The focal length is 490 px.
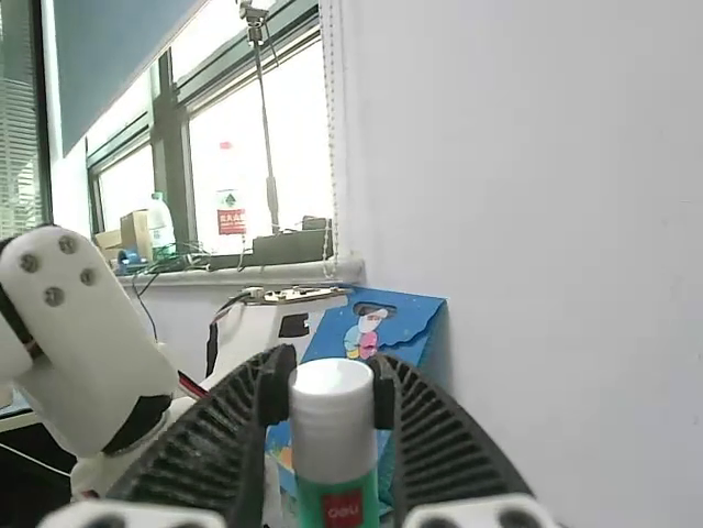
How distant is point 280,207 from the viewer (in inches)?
39.88

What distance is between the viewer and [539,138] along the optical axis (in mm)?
486

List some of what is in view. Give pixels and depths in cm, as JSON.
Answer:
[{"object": "blue box", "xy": [374, 329], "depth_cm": 60.4}]

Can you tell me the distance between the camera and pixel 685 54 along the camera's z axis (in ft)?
1.30

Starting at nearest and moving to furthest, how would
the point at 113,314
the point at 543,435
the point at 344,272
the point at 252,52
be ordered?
the point at 113,314, the point at 543,435, the point at 344,272, the point at 252,52

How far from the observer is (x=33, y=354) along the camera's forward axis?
14.3cm

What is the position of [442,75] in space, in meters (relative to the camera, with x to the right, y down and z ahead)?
(0.091, -0.216, 0.568)

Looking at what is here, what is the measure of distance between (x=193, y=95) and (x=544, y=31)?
1088 mm

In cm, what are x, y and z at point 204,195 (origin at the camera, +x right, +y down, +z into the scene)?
(-41.3, -18.1, 130.1)

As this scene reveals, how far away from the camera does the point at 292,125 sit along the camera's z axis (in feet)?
3.27

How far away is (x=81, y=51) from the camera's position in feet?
5.29

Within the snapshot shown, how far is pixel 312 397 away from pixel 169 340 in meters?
1.08

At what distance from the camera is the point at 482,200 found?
534mm

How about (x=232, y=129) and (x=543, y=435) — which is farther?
(x=232, y=129)

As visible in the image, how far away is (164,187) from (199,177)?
0.709 ft

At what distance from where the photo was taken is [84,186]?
1.93m

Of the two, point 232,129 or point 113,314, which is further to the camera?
point 232,129

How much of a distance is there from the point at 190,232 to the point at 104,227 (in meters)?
0.71
